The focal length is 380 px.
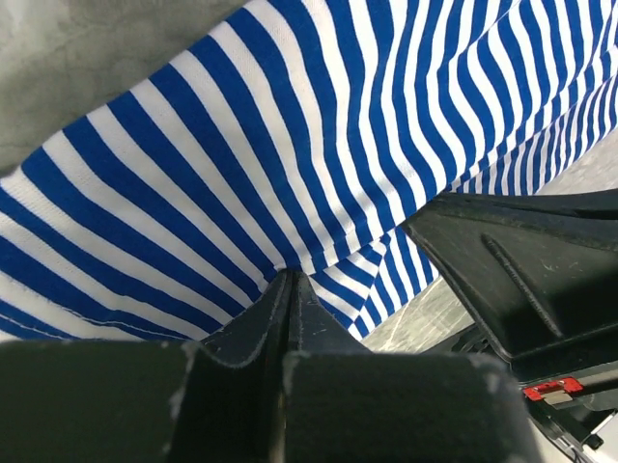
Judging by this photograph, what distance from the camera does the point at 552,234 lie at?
130mm

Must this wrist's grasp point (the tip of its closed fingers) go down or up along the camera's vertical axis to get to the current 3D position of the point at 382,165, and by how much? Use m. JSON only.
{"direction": "up", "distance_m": 0.042}

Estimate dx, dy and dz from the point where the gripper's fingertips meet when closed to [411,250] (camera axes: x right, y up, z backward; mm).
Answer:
(59, 9, -43)

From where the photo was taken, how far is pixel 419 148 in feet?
0.453

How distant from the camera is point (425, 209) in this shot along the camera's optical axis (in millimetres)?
147

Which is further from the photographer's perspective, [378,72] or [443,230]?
[443,230]

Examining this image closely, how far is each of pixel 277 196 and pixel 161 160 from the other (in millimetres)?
38

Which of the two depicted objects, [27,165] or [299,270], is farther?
[299,270]

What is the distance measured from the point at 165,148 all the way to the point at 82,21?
1.13 inches

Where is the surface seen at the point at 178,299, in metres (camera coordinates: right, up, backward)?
(-0.041, -0.021, -0.120)

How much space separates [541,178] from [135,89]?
0.735 ft

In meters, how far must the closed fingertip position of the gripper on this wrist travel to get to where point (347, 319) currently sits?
0.037

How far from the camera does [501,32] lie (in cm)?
13.0

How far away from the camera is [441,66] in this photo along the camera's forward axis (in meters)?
0.124

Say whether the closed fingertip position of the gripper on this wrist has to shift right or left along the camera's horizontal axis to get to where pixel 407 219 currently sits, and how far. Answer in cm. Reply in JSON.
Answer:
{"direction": "right", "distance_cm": 4.6}

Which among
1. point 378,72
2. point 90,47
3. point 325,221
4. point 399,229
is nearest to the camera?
point 90,47

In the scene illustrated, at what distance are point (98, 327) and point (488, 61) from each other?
15.4 centimetres

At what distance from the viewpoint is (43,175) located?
0.077 meters

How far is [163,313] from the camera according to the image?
119 mm

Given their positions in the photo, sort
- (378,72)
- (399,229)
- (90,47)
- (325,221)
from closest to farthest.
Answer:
(90,47), (378,72), (325,221), (399,229)

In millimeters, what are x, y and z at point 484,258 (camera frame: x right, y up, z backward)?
(70, -10, -149)

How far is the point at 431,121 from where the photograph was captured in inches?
5.33

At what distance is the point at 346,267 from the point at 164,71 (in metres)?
0.103

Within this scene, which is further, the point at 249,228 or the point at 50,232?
the point at 249,228

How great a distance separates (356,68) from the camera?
0.103 m

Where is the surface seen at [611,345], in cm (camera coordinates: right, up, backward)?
(10.6, -3.9, -13.1)
